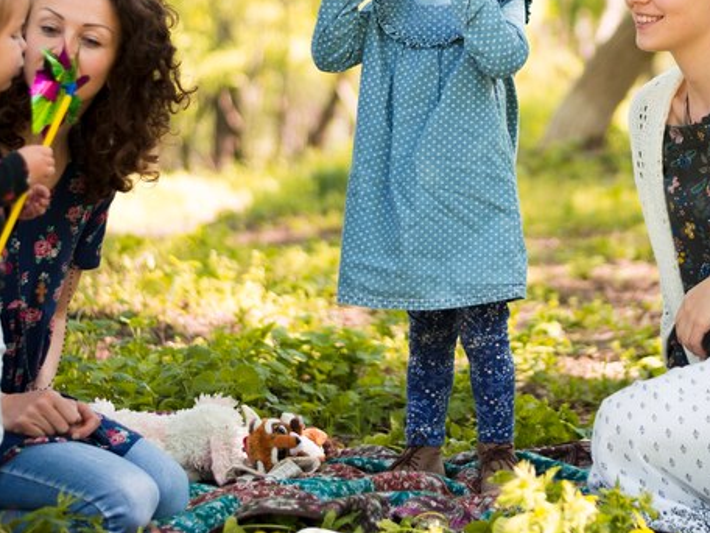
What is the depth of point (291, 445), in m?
3.742
